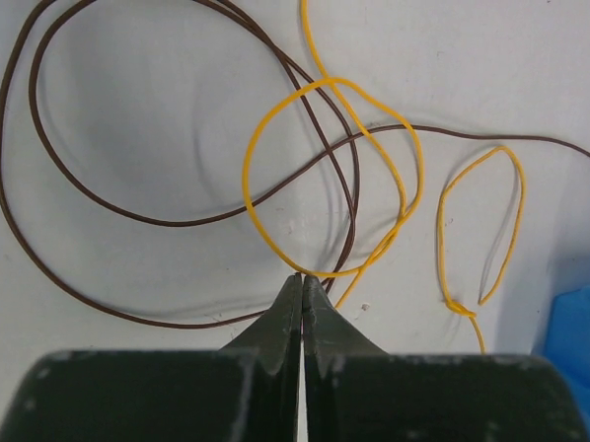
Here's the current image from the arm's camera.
If the camera were level and pointing due south, would the small knot located at (455, 306) be toward the west or east?
Answer: West.
If this photo were flipped left-to-right, on which side would the blue bin located at (582, 335) appear, right or left?
Answer: Left.
